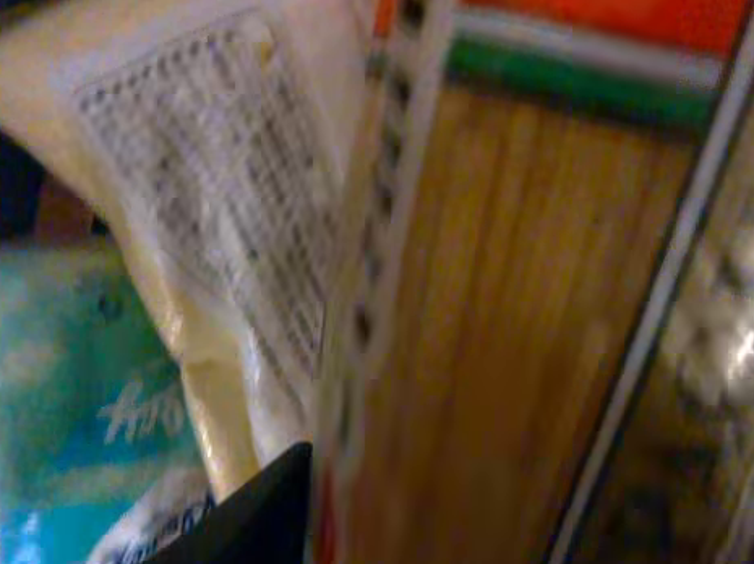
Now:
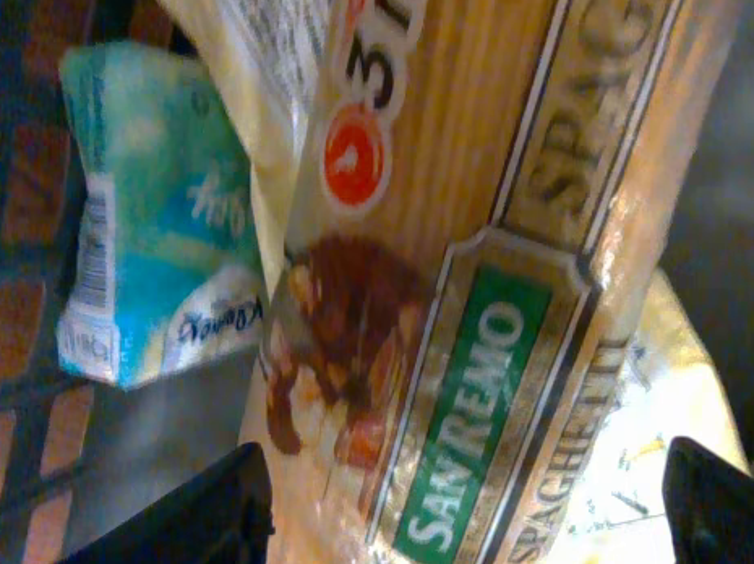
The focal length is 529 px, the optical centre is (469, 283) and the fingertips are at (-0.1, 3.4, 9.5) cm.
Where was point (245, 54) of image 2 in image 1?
[155, 246]
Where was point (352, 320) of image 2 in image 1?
out of view
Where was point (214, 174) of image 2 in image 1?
[134, 382]
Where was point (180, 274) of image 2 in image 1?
[93, 511]
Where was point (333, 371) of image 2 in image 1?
out of view
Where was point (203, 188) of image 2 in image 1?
[119, 404]
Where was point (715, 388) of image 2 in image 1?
out of view
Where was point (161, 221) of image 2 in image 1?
[60, 459]
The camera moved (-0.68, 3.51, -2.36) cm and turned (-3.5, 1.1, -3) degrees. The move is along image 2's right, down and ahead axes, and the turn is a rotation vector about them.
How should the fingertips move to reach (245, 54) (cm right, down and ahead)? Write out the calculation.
Match in image 1: (155, 246)
Lens distortion: small
Without the rotation = (155, 246) rotated by (3.5, -1.1, 3) degrees = (142, 196)
Shift in y = 196 − 54 = 142 px
Pixels from centre = 196 − 283 = -87 px
Depth = (focal length × move down − pixels from centre × move ahead) / shift = (529 × 3.51 − (-87) × (-2.36)) / 142 = (1856.79 − 205.32) / 142 = 1651.47 / 142 = 11.6 cm
Right of the camera = (x − centre x) × depth / focal length = (245 − 469) × 11.6 / 529 = -4.9 cm
Down from the camera = (y − centre y) × depth / focal length = (54 − 283) × 11.6 / 529 = -5.0 cm
From the fingertips = (right, down, depth) − fingertips = (-4.9, -5.0, 11.6) − (-0.1, 3.4, 9.5) = (-4.8, -8.4, 2.1) cm
Between the fingers? no
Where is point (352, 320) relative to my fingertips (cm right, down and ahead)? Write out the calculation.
Match in image 1: out of view, so can't triangulate
Estimated depth ≈ 9.7 cm
Right of the camera = (x − centre x) × depth / focal length = (352 − 469) × 9.7 / 529 = -2.1 cm
Down from the camera = (y − centre y) × depth / focal length = (320 − 283) × 9.7 / 529 = 0.7 cm
From the fingertips = (right, down, depth) − fingertips = (-2.1, 0.7, 9.7) − (-0.1, 3.4, 9.5) = (-2.0, -2.7, 0.2) cm
Between the fingers? no
